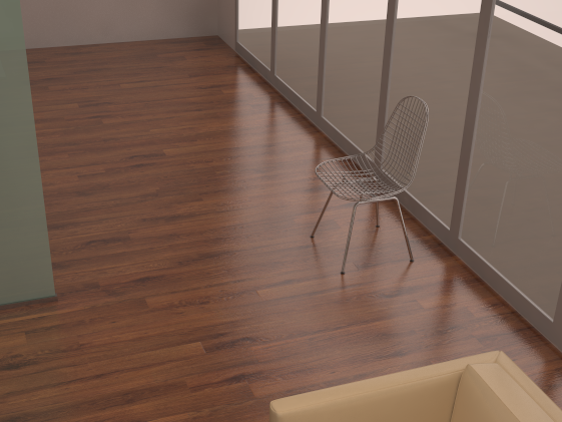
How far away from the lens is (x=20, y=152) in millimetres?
4250

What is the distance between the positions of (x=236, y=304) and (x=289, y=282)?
37 cm

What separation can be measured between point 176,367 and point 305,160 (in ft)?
8.36

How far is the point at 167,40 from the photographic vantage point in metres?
8.89

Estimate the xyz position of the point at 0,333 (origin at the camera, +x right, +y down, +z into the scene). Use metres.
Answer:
(-1.38, 0.60, 4.38)

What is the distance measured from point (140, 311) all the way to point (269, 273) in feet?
2.57

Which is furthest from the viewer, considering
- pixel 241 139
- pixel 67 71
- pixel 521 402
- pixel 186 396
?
pixel 67 71

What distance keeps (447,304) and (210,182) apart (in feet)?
6.53

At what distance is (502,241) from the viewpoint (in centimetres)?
471

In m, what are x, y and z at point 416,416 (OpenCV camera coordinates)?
(0.44, 0.68, 2.87)

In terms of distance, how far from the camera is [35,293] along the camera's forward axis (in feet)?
15.1

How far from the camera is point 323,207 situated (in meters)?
5.70

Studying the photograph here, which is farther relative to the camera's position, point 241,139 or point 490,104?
point 241,139

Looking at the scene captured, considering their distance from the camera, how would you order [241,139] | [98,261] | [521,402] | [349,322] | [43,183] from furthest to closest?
[241,139] → [43,183] → [98,261] → [349,322] → [521,402]

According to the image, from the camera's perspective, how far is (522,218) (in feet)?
14.8

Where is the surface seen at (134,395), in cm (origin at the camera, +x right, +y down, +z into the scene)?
(-66, 83, 397)

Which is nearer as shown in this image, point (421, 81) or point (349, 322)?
point (349, 322)

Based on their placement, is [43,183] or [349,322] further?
[43,183]

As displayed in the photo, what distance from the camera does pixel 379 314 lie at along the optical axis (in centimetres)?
462

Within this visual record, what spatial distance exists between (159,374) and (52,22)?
5286mm

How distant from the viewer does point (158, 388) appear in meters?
4.02

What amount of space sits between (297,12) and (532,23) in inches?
120

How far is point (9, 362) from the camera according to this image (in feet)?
13.7
